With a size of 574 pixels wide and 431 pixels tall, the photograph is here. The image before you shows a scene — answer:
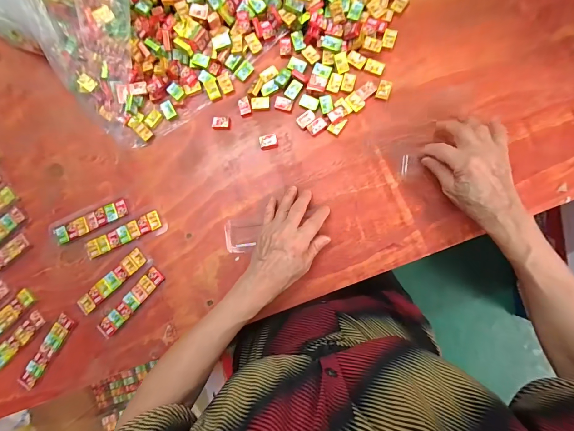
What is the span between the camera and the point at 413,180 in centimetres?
39.6

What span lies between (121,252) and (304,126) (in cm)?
32.6

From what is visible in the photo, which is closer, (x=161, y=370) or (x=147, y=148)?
(x=161, y=370)

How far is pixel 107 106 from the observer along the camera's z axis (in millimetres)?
432

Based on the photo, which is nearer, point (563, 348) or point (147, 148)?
point (563, 348)

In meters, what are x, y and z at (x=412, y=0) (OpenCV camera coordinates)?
(0.173, -0.297, 0.407)

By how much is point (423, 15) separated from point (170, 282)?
1.703ft

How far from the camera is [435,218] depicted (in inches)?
15.44

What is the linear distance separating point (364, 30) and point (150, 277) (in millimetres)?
454

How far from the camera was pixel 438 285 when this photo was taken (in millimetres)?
1035

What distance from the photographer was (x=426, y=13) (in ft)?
1.33

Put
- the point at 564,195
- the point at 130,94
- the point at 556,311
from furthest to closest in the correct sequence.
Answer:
the point at 130,94 → the point at 564,195 → the point at 556,311

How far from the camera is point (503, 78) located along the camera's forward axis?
391 millimetres

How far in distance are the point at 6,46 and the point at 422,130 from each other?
660 mm

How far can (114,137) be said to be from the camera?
0.44 m

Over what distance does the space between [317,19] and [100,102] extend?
33.4 cm

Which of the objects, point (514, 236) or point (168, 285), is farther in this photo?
point (168, 285)

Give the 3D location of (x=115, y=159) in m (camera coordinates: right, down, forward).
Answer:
(-0.265, -0.087, 0.454)

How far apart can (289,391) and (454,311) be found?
949 millimetres

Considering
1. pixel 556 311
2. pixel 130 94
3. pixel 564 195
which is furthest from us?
pixel 130 94

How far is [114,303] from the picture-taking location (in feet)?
1.43

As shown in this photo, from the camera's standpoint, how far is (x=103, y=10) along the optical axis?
40.2 cm

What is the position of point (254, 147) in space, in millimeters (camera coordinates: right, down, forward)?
(-48, -99, 428)
